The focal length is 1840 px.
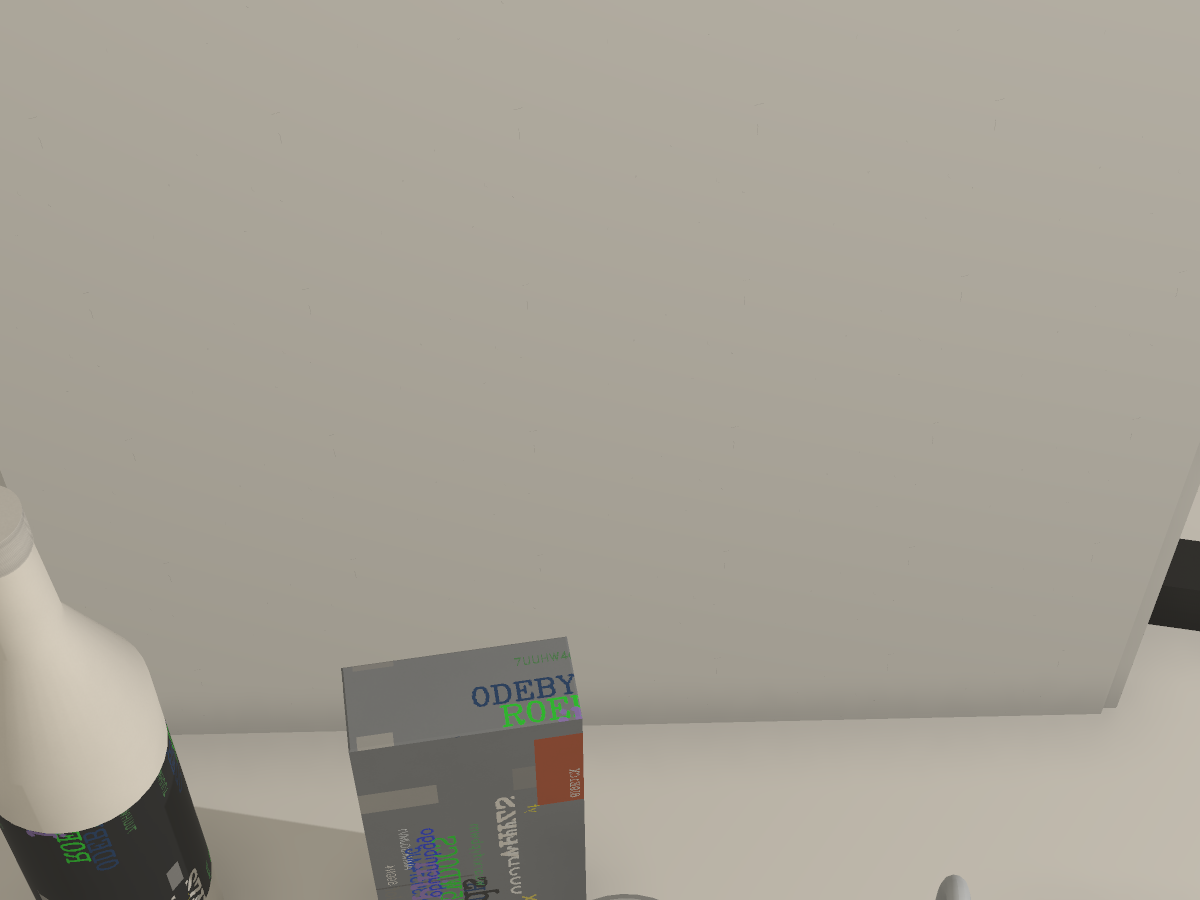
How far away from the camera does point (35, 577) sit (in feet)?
2.152

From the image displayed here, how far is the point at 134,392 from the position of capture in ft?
2.432

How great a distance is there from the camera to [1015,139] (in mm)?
654

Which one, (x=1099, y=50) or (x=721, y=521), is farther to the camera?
(x=721, y=521)

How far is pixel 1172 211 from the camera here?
68.1 centimetres

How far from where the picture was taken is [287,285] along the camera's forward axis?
699 millimetres

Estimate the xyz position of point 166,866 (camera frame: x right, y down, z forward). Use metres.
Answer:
(-0.183, 0.176, 0.778)

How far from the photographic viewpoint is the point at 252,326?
71.5cm

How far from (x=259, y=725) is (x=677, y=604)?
229 mm

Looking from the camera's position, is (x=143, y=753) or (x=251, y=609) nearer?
(x=143, y=753)

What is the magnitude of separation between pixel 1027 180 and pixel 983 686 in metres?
0.330

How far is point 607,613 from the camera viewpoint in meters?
0.862

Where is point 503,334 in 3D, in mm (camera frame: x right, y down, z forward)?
(-38, -45, 721)

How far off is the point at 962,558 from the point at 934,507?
41 millimetres

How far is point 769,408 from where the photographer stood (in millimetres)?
757

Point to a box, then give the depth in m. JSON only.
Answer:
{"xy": [471, 773], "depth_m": 0.730}

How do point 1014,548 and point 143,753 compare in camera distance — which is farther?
point 1014,548

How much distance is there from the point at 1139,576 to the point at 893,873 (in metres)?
0.183
